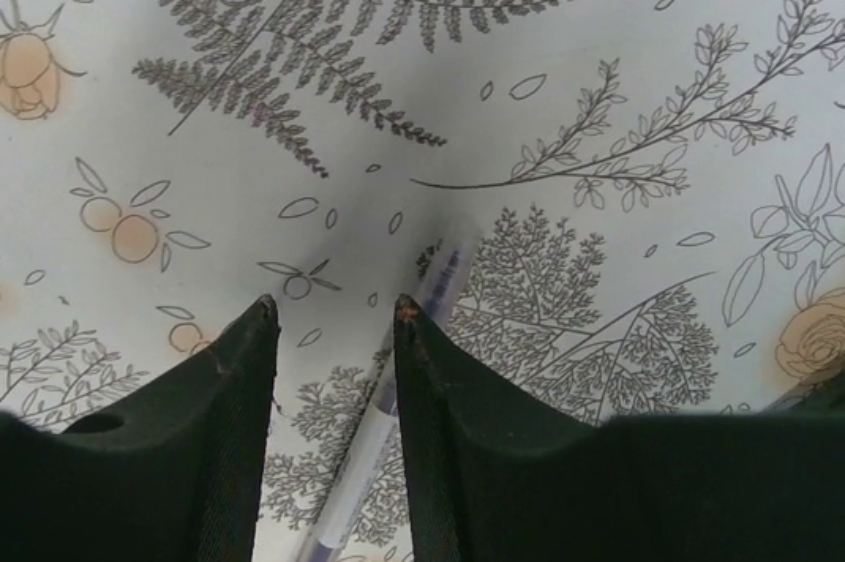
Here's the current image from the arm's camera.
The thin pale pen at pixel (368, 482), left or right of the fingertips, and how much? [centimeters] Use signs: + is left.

-1.0

